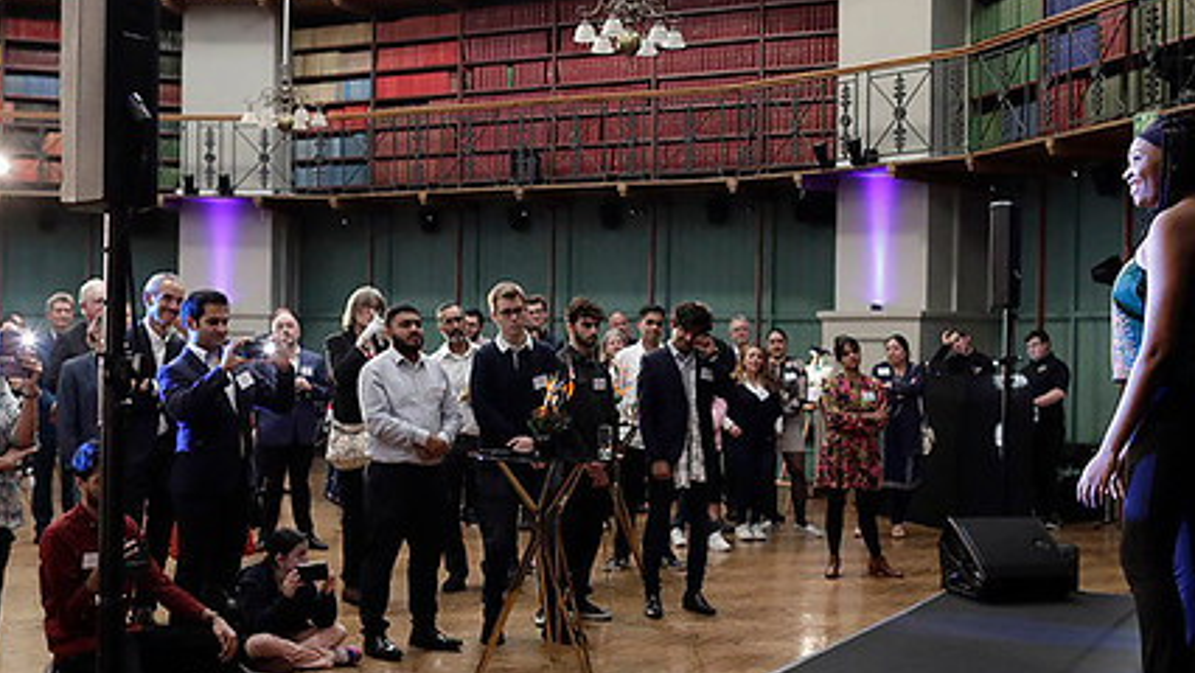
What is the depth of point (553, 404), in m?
5.164
